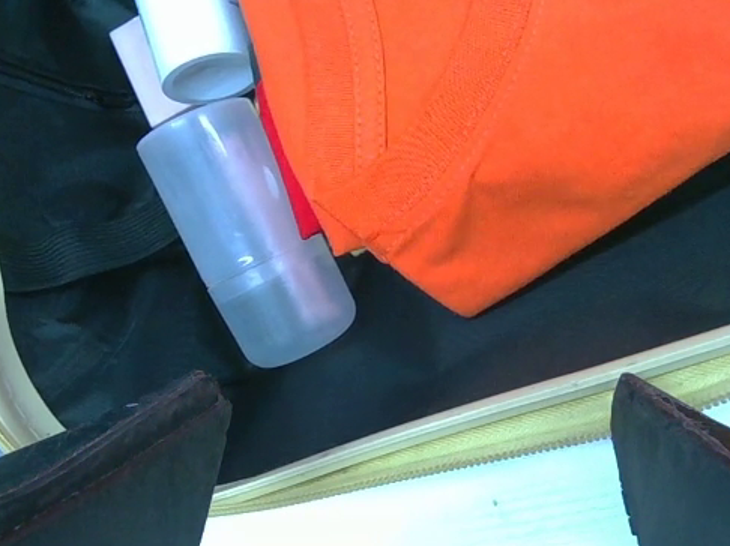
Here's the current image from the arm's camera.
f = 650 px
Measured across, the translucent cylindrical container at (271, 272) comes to 4.1cm.
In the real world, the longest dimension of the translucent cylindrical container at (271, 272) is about 9.9cm.
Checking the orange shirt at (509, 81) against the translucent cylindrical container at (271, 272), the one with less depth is the orange shirt.
